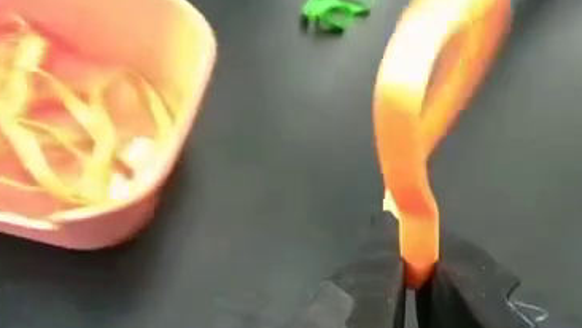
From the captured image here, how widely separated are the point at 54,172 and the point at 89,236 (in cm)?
3.3

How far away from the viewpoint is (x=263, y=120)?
0.272 m

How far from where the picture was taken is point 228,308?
8.79 inches

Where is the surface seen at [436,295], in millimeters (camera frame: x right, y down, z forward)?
(23, 21, 79)

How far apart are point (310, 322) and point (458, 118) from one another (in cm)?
26.3

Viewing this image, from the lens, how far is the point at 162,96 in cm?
24.6

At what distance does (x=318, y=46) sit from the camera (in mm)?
305

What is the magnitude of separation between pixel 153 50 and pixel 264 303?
0.396ft

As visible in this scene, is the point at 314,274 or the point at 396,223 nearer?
the point at 396,223

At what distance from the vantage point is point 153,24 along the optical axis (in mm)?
227

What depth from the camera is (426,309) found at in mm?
86

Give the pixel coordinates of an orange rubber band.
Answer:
(436, 80)

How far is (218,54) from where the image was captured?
28.6cm

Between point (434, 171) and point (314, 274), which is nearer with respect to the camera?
point (314, 274)

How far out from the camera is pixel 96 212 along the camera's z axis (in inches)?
7.26

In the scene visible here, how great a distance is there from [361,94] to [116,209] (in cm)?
15.7

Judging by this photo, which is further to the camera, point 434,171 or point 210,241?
point 434,171

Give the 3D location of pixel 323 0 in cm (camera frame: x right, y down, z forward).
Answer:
(2.1, -10.0, 31.4)
